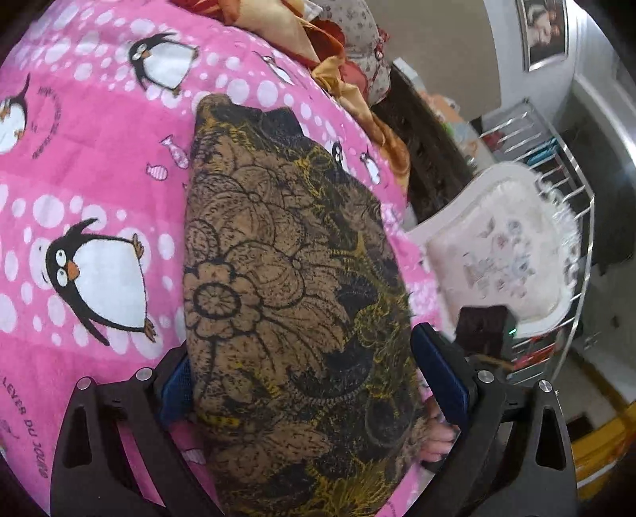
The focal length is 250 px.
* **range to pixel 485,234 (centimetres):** 52.6
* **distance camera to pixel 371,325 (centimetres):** 14.7
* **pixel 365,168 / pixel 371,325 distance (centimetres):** 22.8
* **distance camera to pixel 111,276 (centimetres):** 7.7
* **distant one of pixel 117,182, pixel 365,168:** pixel 365,168
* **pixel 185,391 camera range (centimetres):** 7.3
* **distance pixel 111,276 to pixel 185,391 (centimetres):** 5.7
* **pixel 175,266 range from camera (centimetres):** 10.3
